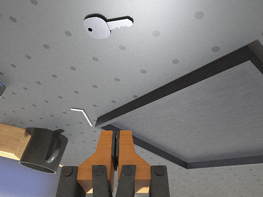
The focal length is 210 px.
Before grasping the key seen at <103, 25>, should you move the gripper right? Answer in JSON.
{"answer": false}

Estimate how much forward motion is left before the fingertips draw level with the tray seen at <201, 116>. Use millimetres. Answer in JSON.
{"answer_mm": 97}

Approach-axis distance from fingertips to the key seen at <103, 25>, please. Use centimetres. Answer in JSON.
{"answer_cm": 10.5}

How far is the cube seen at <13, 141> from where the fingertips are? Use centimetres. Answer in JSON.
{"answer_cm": 43.5}

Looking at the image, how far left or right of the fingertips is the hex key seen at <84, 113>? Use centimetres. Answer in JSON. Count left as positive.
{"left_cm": 7.0}

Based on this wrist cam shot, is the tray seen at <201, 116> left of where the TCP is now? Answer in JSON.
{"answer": false}

